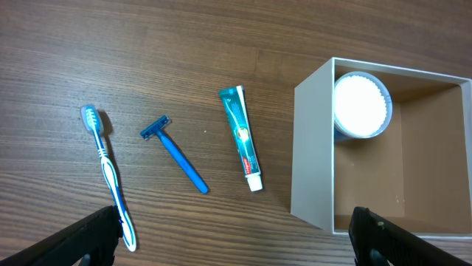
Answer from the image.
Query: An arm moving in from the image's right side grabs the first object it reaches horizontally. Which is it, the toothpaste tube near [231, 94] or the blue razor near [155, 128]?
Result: The toothpaste tube
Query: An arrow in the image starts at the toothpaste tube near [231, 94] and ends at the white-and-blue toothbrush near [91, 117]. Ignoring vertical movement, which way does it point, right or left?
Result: Left
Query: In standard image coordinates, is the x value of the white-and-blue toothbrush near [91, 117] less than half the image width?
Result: Yes
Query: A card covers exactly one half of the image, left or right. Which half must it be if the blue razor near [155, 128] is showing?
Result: Right
